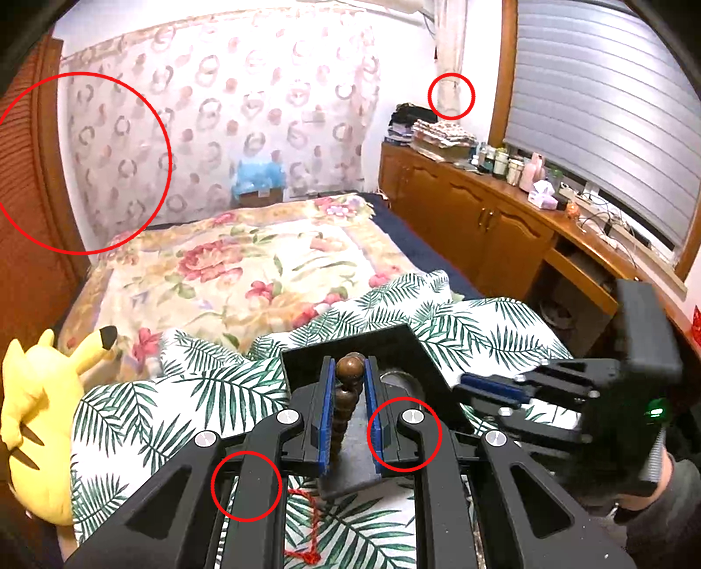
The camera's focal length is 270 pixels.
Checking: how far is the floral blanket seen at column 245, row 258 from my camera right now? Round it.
0.9 meters

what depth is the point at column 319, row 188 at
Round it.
1.9 meters

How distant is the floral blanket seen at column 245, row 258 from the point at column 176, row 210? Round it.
1.2 meters

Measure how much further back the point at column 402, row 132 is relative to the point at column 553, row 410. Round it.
1.5 meters

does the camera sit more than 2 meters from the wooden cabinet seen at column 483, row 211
no

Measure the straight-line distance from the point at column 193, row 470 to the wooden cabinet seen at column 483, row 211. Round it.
1.5 meters

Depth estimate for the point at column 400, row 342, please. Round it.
0.3 meters

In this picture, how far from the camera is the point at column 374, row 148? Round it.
1.9 meters

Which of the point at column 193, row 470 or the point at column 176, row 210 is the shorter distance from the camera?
the point at column 193, row 470

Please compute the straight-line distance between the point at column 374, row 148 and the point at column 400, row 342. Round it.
2.1 meters

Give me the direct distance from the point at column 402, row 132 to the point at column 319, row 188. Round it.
0.8 meters

